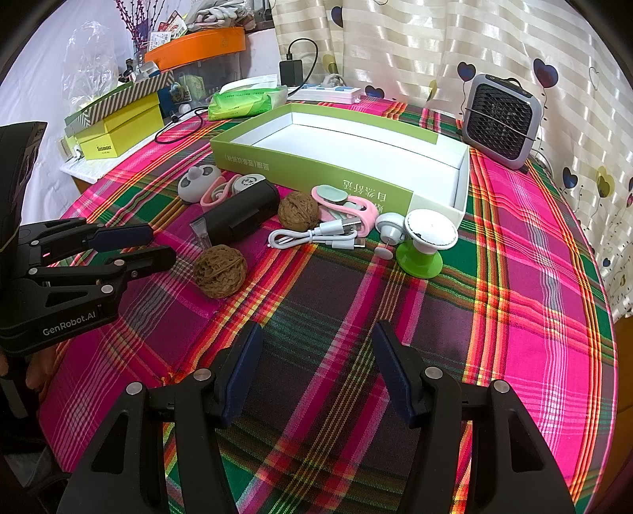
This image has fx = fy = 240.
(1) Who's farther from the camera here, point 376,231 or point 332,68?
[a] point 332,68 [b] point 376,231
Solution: a
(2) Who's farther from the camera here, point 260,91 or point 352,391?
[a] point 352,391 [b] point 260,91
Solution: b
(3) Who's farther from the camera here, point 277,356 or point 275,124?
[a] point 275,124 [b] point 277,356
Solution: a
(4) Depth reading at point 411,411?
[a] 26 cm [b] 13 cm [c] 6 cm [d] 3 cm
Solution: c
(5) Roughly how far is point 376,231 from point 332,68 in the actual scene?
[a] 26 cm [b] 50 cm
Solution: b
